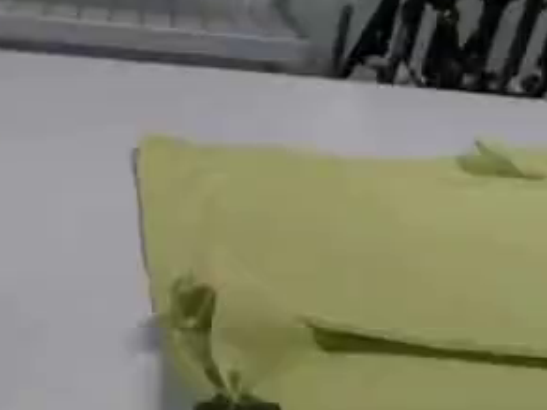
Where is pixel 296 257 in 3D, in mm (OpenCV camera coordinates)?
(12, 30, 355)

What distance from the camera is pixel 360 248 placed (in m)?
0.379

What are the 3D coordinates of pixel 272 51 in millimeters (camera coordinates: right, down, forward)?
(-6, -267, 1121)

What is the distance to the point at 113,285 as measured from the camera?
30.7 cm

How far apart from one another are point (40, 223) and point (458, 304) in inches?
9.33

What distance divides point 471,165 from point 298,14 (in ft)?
2.537

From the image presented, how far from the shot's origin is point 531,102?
76.6 cm

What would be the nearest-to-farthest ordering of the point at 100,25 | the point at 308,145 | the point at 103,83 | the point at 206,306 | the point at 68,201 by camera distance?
1. the point at 206,306
2. the point at 68,201
3. the point at 308,145
4. the point at 103,83
5. the point at 100,25

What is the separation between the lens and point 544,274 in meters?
0.391

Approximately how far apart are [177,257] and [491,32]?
1.196 metres

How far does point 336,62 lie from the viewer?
106.6 cm

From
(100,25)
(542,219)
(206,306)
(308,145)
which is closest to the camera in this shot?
(206,306)

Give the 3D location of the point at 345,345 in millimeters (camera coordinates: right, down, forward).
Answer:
(32, 64, 283)

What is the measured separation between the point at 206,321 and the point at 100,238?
0.356 feet

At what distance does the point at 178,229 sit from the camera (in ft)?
1.187

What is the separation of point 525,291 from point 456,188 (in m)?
0.128

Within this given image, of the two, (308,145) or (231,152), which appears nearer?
(231,152)

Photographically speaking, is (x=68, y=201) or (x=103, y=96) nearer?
(x=68, y=201)

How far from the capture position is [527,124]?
26.96 inches

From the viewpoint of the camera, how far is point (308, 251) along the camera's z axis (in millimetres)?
362

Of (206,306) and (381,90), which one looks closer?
(206,306)

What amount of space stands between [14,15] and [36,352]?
0.925 metres

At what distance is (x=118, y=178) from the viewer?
41.5 centimetres
